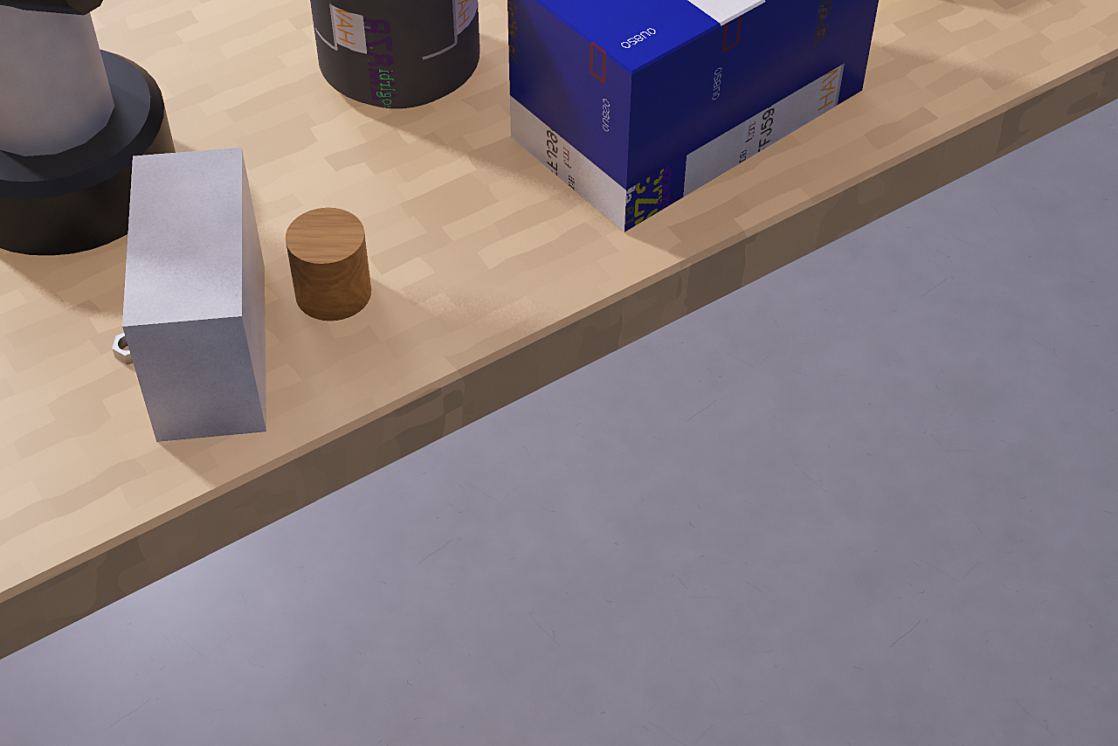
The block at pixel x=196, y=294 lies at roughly 19 in from the camera.
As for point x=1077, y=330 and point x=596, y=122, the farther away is point x=1077, y=330.
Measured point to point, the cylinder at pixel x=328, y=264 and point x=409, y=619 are 35 in apart.
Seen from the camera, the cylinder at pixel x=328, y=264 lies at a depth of 21 in.
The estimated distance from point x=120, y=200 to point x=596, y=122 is 6 in.
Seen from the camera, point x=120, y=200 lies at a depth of 22 in.
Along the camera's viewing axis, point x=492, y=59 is 26 in out.
